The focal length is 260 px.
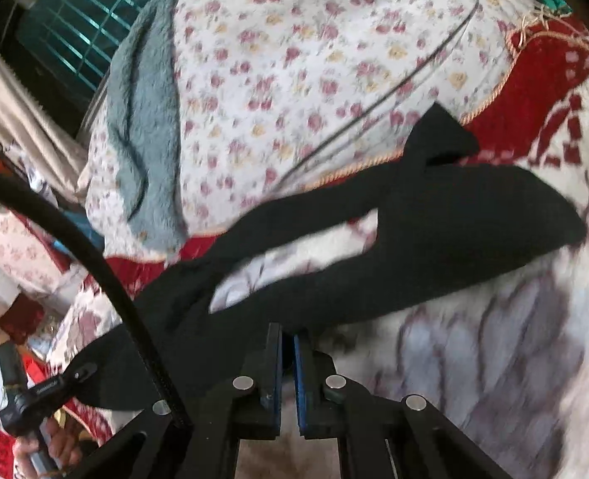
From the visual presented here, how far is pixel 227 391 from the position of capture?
70mm

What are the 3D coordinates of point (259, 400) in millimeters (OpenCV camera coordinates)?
(-11, 51, 70)

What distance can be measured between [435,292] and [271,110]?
0.366m

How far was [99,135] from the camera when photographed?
1.890ft

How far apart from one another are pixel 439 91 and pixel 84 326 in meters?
0.912

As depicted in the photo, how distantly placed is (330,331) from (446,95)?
1.103ft

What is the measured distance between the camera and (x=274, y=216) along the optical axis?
0.985ft

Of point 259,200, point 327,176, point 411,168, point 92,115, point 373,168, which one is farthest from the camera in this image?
point 92,115

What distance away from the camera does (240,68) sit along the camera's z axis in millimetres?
386

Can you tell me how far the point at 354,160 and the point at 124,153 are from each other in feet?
1.719

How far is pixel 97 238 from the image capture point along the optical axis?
3.226 ft

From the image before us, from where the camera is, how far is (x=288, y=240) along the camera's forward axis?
280 mm

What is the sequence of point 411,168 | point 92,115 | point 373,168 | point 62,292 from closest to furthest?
point 411,168
point 373,168
point 92,115
point 62,292

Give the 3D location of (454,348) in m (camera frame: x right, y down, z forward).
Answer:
(0.090, 0.057, 0.114)

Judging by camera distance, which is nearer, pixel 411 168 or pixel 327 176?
pixel 411 168

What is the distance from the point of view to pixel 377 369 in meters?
0.129

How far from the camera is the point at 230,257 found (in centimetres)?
31.4

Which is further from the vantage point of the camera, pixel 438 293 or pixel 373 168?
pixel 373 168

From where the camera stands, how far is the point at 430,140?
246 mm

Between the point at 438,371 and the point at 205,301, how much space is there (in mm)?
263

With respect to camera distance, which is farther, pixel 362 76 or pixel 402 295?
pixel 362 76

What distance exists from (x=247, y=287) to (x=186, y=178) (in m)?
0.341

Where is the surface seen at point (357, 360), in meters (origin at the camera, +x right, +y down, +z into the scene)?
(0.039, 0.071, 0.138)
